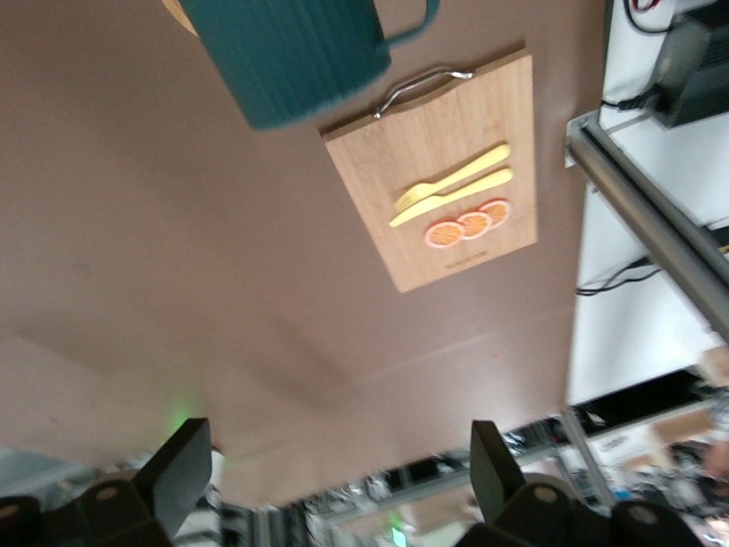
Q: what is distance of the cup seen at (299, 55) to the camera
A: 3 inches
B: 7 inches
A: B
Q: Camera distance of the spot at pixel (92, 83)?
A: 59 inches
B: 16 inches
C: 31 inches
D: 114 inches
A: B
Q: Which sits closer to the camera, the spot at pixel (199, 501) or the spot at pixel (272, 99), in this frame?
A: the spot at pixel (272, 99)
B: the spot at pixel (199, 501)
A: A
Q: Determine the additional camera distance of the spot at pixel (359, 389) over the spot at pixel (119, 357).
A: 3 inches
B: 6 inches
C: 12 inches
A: C
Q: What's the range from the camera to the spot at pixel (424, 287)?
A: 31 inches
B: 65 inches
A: A
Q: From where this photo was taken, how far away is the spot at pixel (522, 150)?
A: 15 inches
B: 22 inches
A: B
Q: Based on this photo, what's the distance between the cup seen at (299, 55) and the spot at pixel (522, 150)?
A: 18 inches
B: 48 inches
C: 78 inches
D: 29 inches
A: A
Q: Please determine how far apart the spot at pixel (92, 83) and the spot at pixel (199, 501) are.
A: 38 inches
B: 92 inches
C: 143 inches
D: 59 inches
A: A
